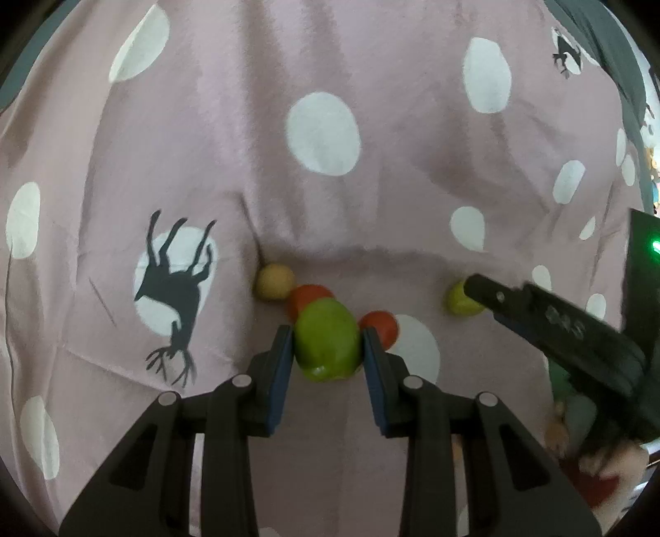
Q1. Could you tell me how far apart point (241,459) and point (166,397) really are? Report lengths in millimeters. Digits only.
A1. 37

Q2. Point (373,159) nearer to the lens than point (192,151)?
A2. No.

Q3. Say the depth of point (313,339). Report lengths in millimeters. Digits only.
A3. 109

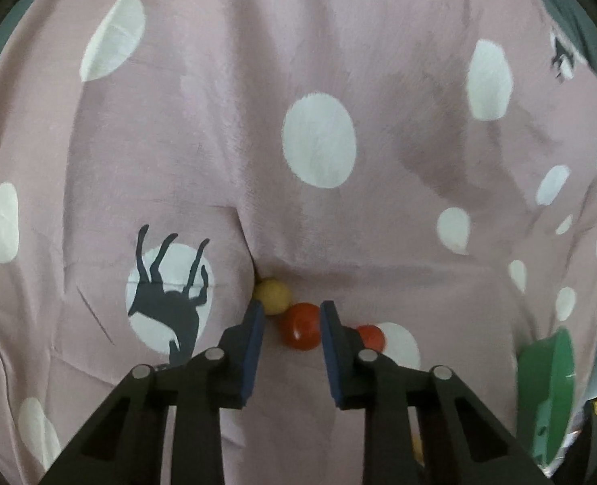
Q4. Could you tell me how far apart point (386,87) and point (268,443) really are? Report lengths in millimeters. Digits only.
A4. 261

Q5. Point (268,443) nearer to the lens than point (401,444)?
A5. No.

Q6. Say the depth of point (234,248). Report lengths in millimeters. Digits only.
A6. 140

